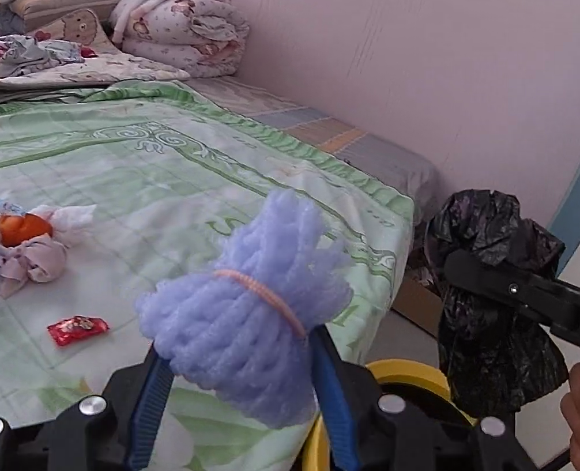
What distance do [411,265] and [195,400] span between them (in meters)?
1.472

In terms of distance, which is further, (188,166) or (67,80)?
(67,80)

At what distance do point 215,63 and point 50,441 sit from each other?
1.853 m

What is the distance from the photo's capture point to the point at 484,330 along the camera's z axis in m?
0.164

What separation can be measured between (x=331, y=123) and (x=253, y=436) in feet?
4.804

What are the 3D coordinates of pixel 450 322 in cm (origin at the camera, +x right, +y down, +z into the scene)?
(8.8, 4.5, 17.4)

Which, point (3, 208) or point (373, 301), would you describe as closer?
point (3, 208)

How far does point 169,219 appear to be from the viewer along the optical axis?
0.437m

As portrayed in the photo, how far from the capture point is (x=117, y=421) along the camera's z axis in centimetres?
6.6

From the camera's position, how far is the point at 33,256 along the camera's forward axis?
0.252m

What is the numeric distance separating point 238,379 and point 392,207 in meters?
0.769

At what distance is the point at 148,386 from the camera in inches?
3.12

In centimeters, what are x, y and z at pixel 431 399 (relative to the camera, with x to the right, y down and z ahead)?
(18.1, 19.7, 38.0)

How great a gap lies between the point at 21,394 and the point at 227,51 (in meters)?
1.815

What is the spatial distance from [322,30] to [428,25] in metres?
0.543

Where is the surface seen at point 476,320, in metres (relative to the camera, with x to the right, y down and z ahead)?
(0.100, 0.043, 0.165)

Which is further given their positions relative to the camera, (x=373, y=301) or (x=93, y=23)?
(x=93, y=23)

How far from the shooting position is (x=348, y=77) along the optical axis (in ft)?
5.379

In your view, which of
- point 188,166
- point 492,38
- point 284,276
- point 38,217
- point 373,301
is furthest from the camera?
point 492,38

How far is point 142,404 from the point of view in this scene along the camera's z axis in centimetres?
7.3

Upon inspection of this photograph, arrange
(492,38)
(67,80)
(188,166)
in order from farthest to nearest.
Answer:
(492,38) > (67,80) > (188,166)

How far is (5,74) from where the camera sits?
69.5 centimetres

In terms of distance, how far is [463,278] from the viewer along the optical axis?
0.542 feet
